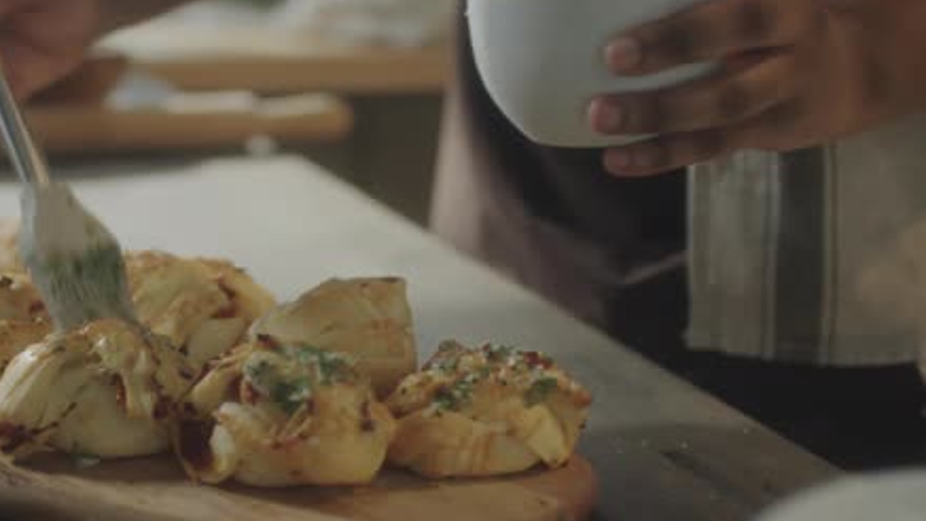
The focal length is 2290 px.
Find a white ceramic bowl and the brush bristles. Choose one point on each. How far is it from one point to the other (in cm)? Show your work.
White ceramic bowl: at (575, 34), depth ≈ 91.1 cm
Brush bristles: at (85, 286), depth ≈ 102.5 cm
Offset across the image ≈ 22.8 cm
Depth offset = 102.5 - 91.1 = 11.4 cm
Total distance = √(offset across the image² + depth offset²) = √(22.8² + 11.4²) = 25.5 cm
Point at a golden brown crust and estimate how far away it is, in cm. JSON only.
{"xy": [282, 420], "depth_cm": 92.9}
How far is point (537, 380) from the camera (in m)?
0.951
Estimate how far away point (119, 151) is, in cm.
164.2
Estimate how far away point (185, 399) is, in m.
0.969
